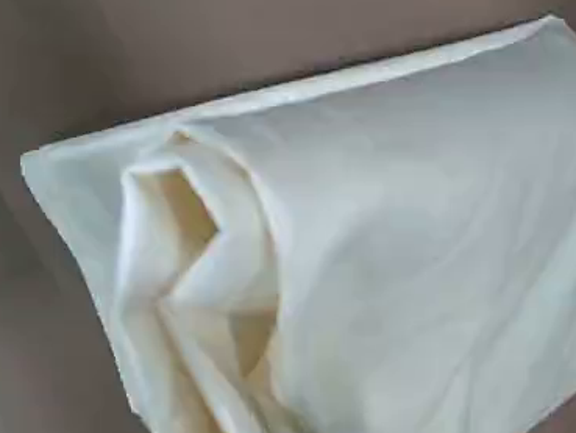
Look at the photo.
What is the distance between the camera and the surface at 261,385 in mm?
175 millimeters
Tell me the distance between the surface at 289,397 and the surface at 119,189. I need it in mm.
292 millimeters
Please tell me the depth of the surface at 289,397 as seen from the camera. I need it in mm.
187 millimeters
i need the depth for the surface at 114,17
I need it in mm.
412 millimeters
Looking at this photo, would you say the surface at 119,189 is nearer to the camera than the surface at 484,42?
no
